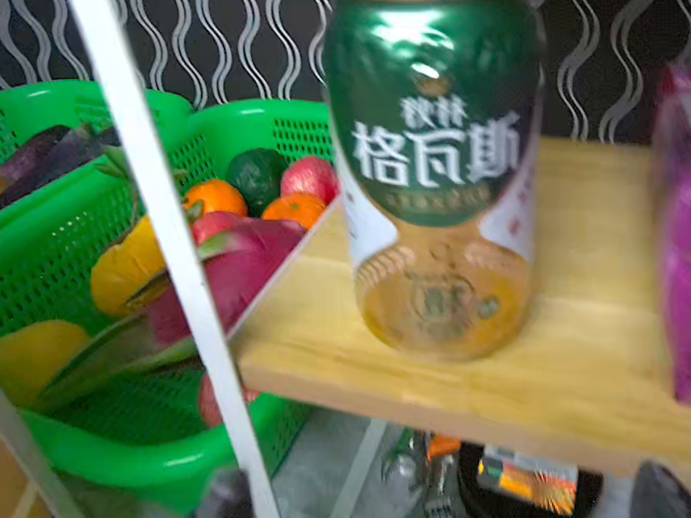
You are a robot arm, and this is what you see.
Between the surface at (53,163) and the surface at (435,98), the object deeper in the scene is the surface at (53,163).
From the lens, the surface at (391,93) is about 135 millimetres away.
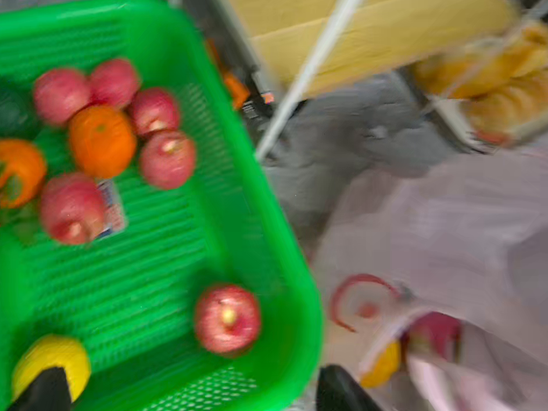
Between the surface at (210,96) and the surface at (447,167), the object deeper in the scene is the surface at (210,96).
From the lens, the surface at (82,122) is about 342 millimetres away.
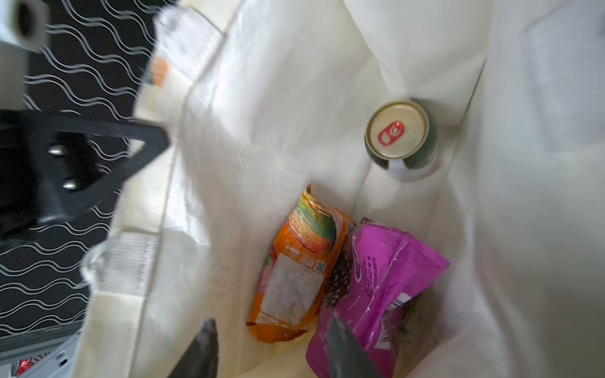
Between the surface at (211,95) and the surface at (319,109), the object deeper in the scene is the surface at (319,109).
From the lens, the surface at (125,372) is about 151 millimetres away.
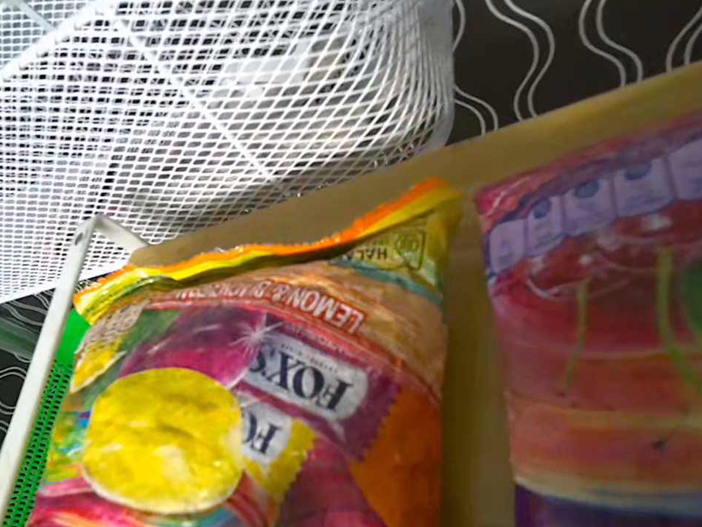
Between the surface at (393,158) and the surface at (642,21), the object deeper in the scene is the surface at (642,21).
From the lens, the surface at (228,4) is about 143 millimetres away.
